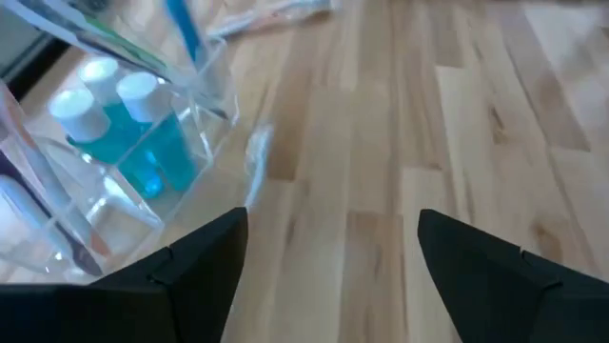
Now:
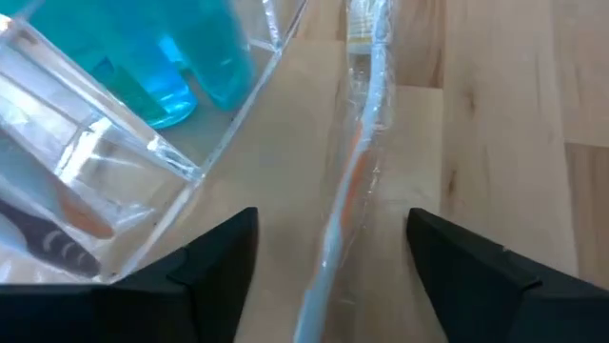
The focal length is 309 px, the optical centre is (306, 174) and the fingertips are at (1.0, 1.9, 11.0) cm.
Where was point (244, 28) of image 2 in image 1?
[191, 146]
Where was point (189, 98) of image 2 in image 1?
[158, 183]
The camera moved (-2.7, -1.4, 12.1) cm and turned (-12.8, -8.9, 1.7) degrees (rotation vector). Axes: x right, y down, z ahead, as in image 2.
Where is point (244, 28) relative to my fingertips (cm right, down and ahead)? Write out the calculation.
Match in image 1: (191, 146)
Lens distortion: small
With the camera's turn undone = (191, 146) rotated by (12.8, 8.9, -1.7) degrees = (238, 79)
Disparity in y = 79 - 28 = 51 px
Pixels from centre = 79 - 174 = -95 px
Depth = (focal length * move down - pixels from centre * move ahead) / disparity = (309 * (-1.4) - (-95) * 12.1) / 51 = (-432.6 - (-1149.5)) / 51 = 716.9 / 51 = 14.1 cm
Right of the camera = (x - centre x) * depth / focal length = (244 - 306) * 14.1 / 309 = -2.8 cm
Down from the camera = (y - centre y) * depth / focal length = (28 - 174) * 14.1 / 309 = -6.7 cm
Offset = (right, down, depth) - fingertips = (-2.8, -6.7, 14.1) - (1.0, 1.9, 11.0) = (-3.8, -8.6, 3.1) cm
Between the fingers? no
